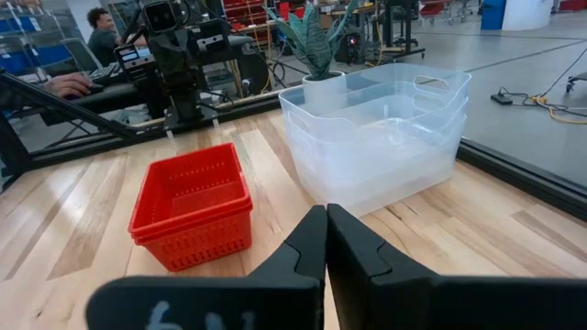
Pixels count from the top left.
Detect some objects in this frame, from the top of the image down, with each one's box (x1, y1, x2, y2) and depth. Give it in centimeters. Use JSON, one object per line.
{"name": "potted snake plant", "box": [263, 0, 358, 103], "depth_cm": 62.7}
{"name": "clear plastic bin", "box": [280, 64, 471, 216], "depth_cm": 30.0}
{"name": "white cylindrical container", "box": [303, 71, 347, 113], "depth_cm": 40.2}
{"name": "black power adapter", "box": [491, 94, 513, 105], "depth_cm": 290.0}
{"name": "red plastic basket", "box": [128, 144, 252, 271], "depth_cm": 39.3}

